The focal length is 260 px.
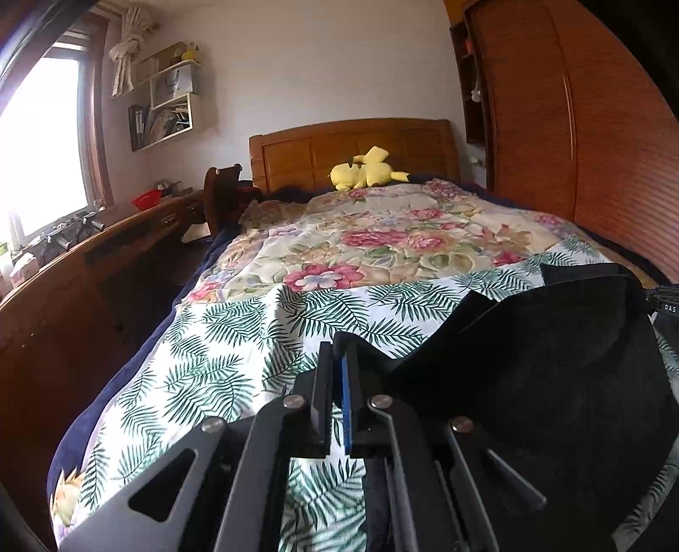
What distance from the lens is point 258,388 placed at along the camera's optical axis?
1.116 ft

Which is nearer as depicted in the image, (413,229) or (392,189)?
(413,229)

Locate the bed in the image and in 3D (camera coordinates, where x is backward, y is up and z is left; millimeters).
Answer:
[140, 361], at (-413, -166, 411)

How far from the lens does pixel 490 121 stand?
119.9 centimetres

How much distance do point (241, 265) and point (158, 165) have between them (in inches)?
63.36

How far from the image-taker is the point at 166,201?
1397 millimetres

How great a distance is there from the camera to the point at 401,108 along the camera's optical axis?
5.082 feet

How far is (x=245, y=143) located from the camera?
1.606 m

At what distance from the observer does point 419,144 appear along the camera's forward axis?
1.592 meters

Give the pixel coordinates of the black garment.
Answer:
(552, 361)

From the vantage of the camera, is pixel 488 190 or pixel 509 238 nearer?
pixel 509 238

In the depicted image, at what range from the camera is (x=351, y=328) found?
46.6 centimetres

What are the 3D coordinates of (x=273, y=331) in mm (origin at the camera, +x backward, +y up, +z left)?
(-440, -85, 111)

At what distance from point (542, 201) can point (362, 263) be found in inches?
42.43

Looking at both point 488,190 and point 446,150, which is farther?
point 446,150

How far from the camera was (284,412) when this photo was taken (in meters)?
0.072

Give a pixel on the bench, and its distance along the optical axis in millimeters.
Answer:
[127,221], 944 millimeters

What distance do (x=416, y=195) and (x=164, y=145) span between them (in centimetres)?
190.0

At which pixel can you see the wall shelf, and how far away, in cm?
(170, 111), 124.9 cm

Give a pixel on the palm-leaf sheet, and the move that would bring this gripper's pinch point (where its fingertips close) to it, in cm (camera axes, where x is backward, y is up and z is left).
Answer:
(238,348), offset (-31.0, -8.6, 18.0)

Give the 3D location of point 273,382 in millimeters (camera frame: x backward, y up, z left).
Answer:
(-344, -142, 90)

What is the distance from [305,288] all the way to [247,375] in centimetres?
28.1

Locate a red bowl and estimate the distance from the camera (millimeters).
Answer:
[147,198], 1290 millimeters
